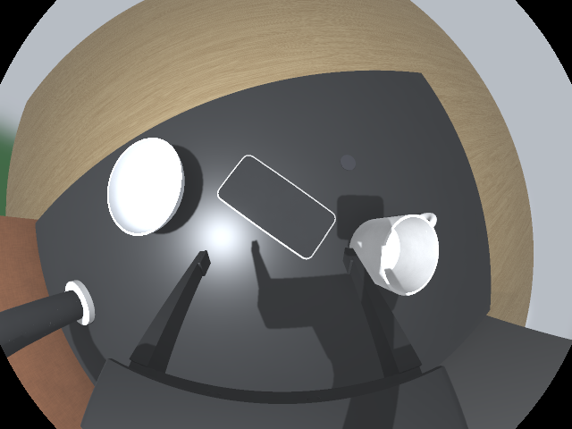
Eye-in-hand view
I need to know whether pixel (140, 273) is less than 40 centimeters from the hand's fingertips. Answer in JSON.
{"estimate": true}
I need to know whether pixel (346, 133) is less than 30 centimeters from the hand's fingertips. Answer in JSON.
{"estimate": true}
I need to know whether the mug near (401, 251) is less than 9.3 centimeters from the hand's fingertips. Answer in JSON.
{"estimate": false}
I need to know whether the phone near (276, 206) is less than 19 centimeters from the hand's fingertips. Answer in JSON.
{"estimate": true}
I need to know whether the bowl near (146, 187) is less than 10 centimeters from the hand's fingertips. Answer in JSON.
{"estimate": false}
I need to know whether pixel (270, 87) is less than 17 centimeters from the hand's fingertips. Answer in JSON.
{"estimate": false}
